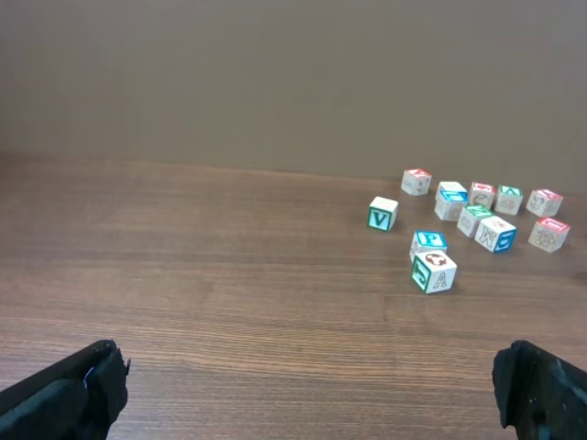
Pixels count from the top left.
Is the arch-letter cube at (434, 268) under 7 cm across?
Yes
To sit in the horizontal centre of the image, should the arch-letter cube at (434, 268) move right or left?
left
